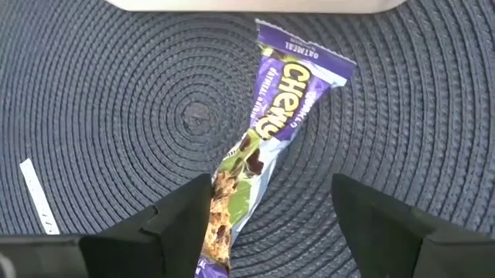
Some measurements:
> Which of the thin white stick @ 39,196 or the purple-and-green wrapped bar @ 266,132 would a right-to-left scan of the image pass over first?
The purple-and-green wrapped bar
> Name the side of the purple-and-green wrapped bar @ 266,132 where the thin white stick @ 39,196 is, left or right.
Left
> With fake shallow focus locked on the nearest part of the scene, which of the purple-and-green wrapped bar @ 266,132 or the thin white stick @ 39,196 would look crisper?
The purple-and-green wrapped bar
